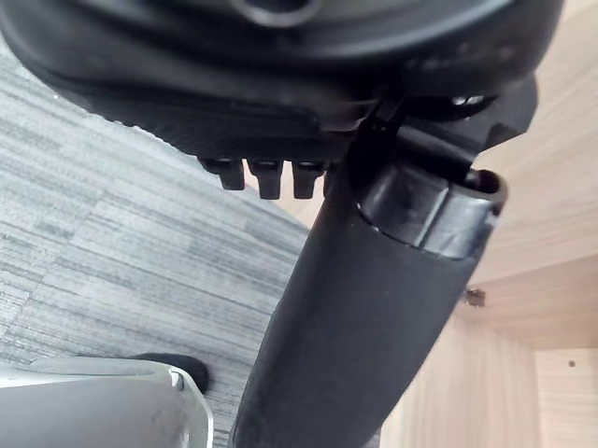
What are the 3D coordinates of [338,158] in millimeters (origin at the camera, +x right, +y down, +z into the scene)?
(8, -22, 77)

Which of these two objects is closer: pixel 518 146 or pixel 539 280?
pixel 518 146

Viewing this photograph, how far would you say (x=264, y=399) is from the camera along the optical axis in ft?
0.197

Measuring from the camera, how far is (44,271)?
1.328ft

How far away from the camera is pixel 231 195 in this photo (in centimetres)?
56.1

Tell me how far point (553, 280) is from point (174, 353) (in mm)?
561

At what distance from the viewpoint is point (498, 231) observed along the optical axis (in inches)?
14.18

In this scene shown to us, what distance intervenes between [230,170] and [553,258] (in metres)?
0.416

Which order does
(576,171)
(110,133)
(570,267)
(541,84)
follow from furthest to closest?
(110,133) → (570,267) → (576,171) → (541,84)

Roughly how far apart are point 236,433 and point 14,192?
56.8cm

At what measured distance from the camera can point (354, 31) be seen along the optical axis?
0.036 m

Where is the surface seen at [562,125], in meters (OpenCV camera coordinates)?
(0.225, -0.101, 0.246)

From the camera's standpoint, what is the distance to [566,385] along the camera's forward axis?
570 millimetres

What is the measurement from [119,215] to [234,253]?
0.196m

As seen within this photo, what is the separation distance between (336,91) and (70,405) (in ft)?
0.907

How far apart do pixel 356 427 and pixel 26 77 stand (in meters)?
0.742

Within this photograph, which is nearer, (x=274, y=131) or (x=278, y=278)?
(x=274, y=131)

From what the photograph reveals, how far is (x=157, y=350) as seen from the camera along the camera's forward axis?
16.74 inches

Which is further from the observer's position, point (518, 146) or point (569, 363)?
point (569, 363)

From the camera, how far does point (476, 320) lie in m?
0.573

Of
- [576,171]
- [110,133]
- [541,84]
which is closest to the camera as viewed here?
[541,84]

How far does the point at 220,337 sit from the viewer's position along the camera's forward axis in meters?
0.465

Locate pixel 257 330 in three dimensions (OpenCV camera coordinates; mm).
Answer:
(-92, 162, 493)
